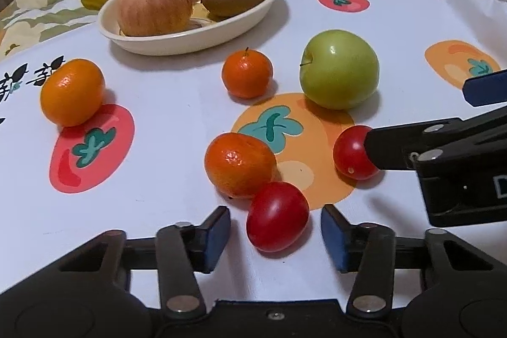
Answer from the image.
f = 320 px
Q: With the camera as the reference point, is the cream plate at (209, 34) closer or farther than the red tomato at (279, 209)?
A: Farther.
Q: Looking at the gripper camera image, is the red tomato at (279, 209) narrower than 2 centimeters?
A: No.
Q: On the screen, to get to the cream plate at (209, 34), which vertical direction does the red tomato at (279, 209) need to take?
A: Up.
